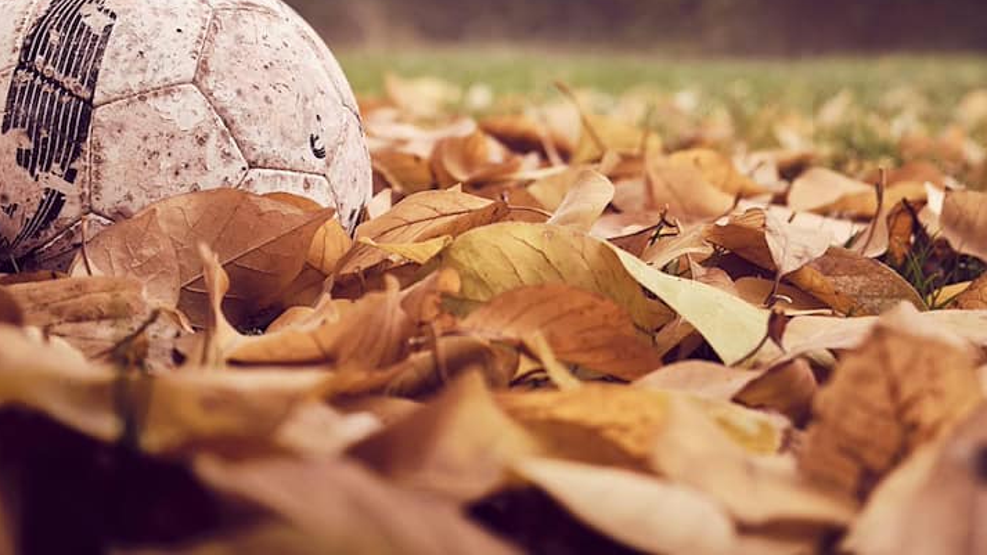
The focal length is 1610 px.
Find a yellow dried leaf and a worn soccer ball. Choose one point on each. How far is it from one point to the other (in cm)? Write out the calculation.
Yellow dried leaf: at (546, 263), depth ≈ 69.6 cm
Worn soccer ball: at (123, 104), depth ≈ 75.2 cm
Gap across the image ≈ 20.4 cm
Depth gap = 75.2 − 69.6 = 5.6 cm
Straight-line distance = √(gap across the image² + depth gap²) = √(20.4² + 5.6²) = 21.2 cm
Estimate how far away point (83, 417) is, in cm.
52.0
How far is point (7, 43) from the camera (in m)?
0.78
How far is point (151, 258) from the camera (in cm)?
70.6
